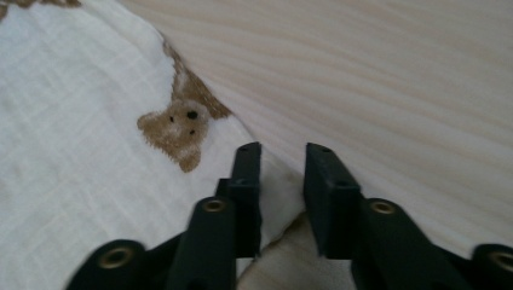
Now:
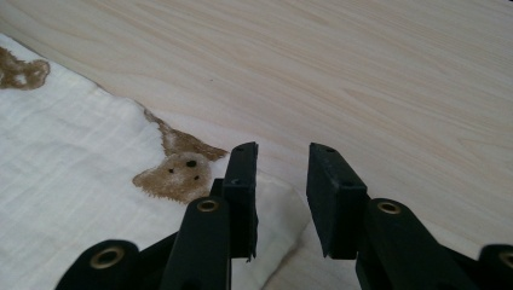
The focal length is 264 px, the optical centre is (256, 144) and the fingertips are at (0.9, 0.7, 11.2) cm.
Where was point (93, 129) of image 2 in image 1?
[118, 55]
